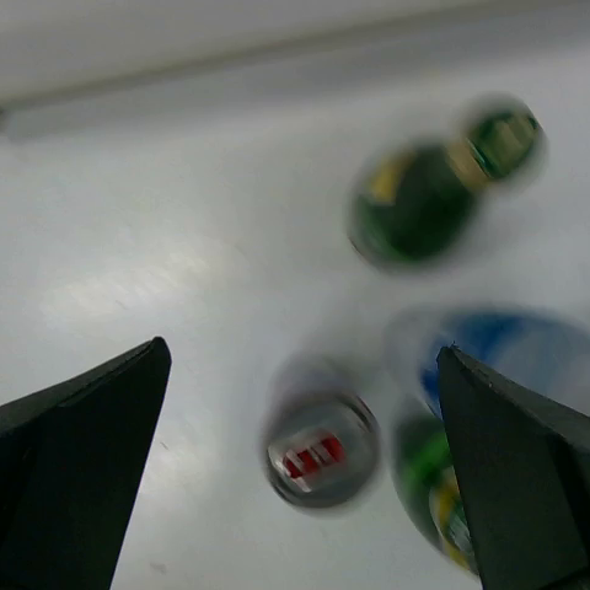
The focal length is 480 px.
**Question:** What is the forward (approach-axis) distance from the jaw tips to the green bottle at 418,199? Answer in inches. Say it as you would aloud.
**Answer:** three inches

**Question:** Right or left: which way to slide the gripper toward the green bottle at 418,199?
**Answer:** right

